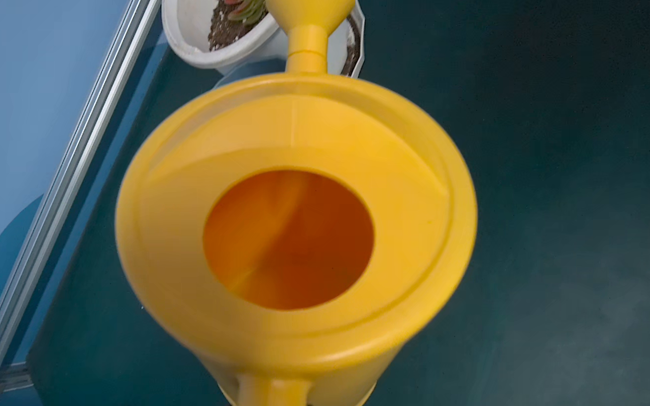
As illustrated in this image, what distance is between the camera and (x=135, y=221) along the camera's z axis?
0.073 meters

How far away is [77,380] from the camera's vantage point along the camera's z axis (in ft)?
1.555

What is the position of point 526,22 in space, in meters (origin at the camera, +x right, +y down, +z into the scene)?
(0.176, -0.151, 0.345)

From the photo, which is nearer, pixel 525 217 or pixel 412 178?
pixel 412 178

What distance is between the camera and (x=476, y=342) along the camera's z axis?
1.014 ft

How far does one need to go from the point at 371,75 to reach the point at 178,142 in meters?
0.333

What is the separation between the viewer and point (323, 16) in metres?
0.140

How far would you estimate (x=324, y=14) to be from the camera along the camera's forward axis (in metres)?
0.140

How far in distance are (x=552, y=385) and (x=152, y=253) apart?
1.084 feet

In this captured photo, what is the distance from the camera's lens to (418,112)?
0.096 meters

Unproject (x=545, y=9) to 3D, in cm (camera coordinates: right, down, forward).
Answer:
(18.9, -15.9, 34.2)

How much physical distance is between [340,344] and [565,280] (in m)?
0.300

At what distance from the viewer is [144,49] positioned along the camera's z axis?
484 millimetres

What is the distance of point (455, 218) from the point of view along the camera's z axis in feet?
0.267

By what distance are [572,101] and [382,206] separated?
0.313 meters

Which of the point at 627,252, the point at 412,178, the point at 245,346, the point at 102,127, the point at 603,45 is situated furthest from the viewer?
the point at 102,127

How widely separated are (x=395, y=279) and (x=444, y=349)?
0.280 m

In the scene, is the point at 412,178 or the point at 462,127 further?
the point at 462,127

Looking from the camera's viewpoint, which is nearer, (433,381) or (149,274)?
(149,274)

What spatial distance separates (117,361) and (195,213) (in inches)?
20.29

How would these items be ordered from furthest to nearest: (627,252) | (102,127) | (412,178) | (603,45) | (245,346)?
(102,127) > (603,45) > (627,252) > (412,178) > (245,346)

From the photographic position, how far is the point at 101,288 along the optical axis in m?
0.486

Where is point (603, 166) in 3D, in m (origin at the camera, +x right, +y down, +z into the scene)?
(0.214, -0.026, 0.306)
